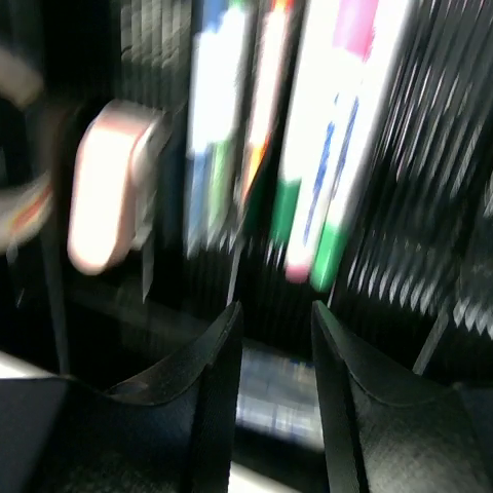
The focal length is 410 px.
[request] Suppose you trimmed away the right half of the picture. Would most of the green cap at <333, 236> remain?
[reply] No
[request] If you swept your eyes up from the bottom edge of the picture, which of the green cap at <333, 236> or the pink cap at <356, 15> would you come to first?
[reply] The green cap
